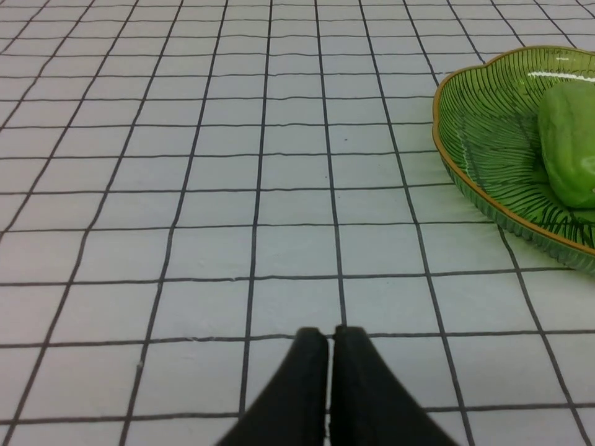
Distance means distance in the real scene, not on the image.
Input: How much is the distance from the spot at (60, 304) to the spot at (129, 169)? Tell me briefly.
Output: Around 4.5in.
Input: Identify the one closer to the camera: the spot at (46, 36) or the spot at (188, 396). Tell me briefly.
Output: Closer: the spot at (188, 396)
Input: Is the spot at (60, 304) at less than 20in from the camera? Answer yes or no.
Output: Yes
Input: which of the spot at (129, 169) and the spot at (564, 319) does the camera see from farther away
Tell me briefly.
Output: The spot at (129, 169) is deeper.
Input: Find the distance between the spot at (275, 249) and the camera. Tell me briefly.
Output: Depth: 12.4in.
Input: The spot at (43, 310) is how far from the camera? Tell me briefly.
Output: It's roughly 11.2in from the lens.
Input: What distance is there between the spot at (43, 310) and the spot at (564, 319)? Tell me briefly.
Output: approx 10.2in
